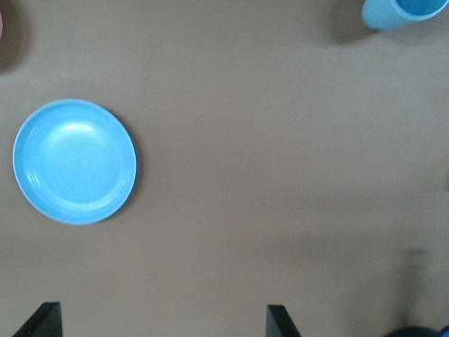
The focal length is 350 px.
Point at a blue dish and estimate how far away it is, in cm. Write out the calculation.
Location: (73, 152)
Edges: (74, 99), (74, 223)
Apparent size = 223 - 99 = 124 px
Physical size ~ 20.1 cm
Depth = focal length * physical size / apparent size = 350 * 20.1 / 124 = 56.7 cm
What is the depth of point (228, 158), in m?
0.567
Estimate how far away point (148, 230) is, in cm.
59.4
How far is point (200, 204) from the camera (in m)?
0.583
